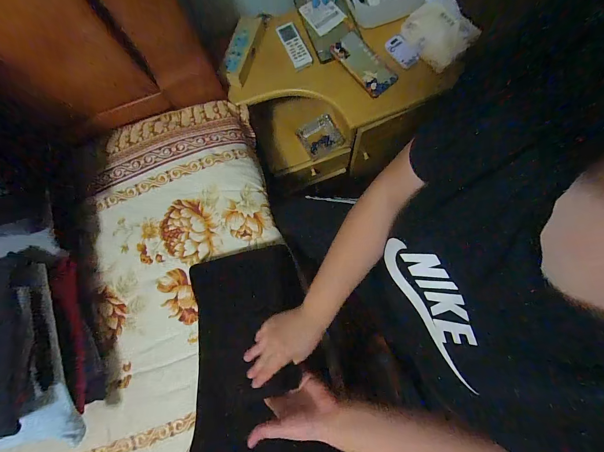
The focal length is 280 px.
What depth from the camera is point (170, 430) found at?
51.1 centimetres

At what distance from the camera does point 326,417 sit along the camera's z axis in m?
0.38

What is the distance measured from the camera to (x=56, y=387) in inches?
17.89

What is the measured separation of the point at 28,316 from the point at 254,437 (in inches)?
16.56

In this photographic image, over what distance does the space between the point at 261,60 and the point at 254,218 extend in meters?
0.41

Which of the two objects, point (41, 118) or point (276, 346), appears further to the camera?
point (41, 118)

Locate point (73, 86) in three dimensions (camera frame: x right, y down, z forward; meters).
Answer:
(-0.439, -0.268, 0.535)

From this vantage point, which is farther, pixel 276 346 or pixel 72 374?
pixel 72 374

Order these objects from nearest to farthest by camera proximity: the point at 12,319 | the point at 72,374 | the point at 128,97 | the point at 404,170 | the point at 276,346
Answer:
the point at 404,170 < the point at 276,346 < the point at 12,319 < the point at 72,374 < the point at 128,97

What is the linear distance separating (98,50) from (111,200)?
0.28 metres

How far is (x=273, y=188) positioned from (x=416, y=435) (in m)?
0.72

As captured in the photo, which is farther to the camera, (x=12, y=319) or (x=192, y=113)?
(x=192, y=113)

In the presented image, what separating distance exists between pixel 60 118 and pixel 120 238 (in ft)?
0.85

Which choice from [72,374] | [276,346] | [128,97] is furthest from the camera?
[128,97]

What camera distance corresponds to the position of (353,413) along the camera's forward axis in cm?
37.6

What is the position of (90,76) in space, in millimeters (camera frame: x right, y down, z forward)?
(-400, -282, 527)

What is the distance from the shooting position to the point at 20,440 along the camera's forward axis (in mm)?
422

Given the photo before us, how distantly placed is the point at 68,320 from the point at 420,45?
94.8cm

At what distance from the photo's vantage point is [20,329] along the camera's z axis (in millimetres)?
456

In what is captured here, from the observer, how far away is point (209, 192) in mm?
589

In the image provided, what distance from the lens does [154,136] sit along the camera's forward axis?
610mm

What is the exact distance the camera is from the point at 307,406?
397 millimetres

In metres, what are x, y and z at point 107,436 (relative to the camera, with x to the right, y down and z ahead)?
(-0.362, 0.392, 0.519)
